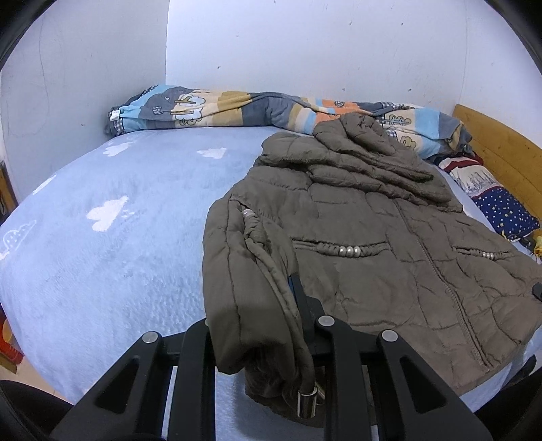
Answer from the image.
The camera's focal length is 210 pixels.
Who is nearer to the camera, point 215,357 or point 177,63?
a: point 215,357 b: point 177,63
a
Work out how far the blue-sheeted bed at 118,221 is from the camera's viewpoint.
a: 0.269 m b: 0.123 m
a
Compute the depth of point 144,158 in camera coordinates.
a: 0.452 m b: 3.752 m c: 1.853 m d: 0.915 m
a
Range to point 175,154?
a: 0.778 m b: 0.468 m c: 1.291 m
b
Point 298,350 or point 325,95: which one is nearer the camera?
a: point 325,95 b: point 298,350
b
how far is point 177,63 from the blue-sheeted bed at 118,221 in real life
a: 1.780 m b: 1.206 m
b
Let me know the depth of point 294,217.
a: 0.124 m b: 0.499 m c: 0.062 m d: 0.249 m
d
